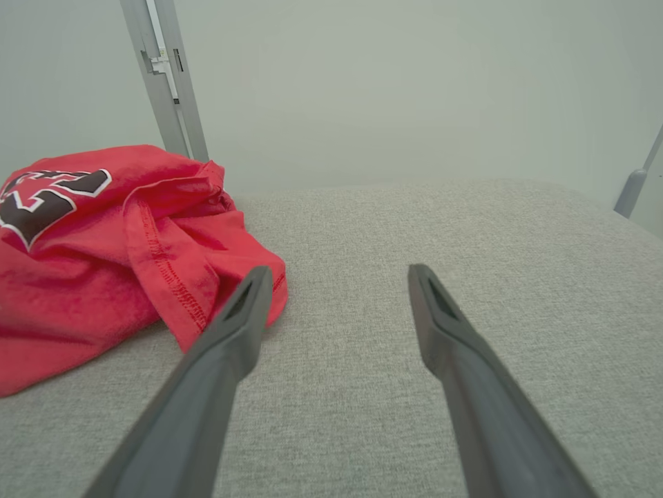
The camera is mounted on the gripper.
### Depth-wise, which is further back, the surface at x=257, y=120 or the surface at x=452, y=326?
the surface at x=257, y=120

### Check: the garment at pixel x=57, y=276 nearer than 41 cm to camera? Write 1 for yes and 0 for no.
1

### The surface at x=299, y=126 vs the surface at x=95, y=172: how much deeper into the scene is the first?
approximately 38.8 cm

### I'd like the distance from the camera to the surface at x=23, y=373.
approximately 17.7 cm

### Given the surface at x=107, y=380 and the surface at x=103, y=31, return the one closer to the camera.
the surface at x=107, y=380

